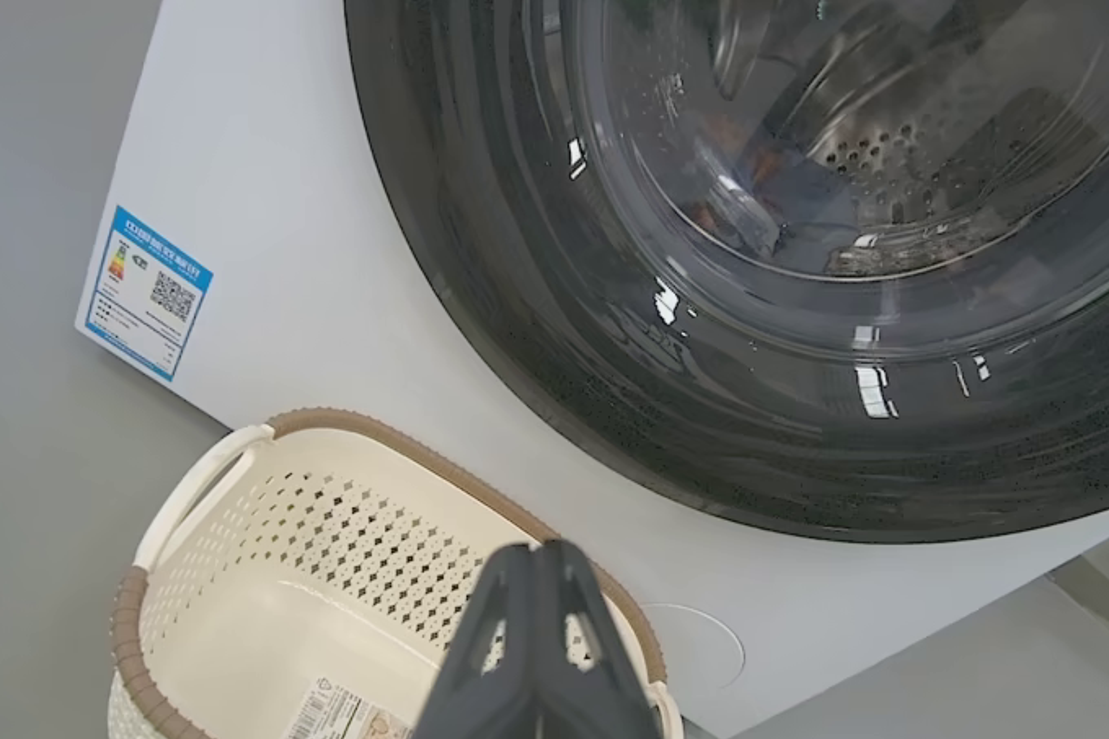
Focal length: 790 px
Q1. What width must the gripper clear to close on the warning sticker @ <150, 279>? Answer in a sentence.
A1. The breadth of the warning sticker @ <150, 279> is about 6.8 centimeters.

Q2. camera to the basket distance pls
Answer in a sentence.
A2. The range from the camera to the basket is 51.9 centimeters.

